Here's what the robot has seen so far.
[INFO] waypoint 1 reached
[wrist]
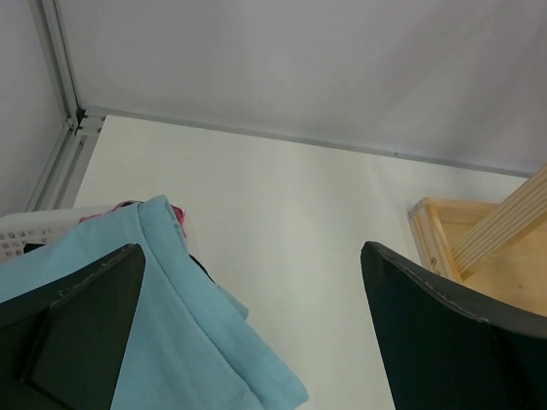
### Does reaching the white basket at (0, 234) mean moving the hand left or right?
left

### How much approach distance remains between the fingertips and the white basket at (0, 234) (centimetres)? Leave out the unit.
15.7

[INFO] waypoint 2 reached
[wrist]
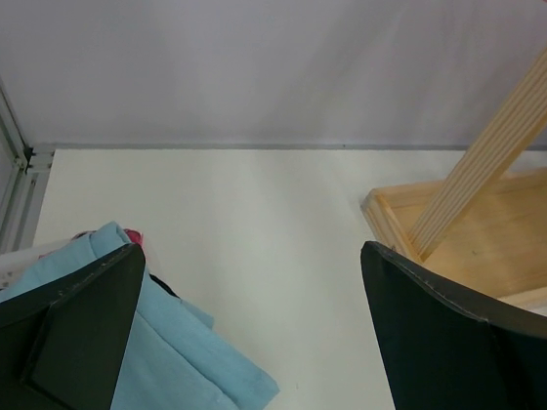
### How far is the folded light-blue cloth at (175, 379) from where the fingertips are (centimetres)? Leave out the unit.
20.3

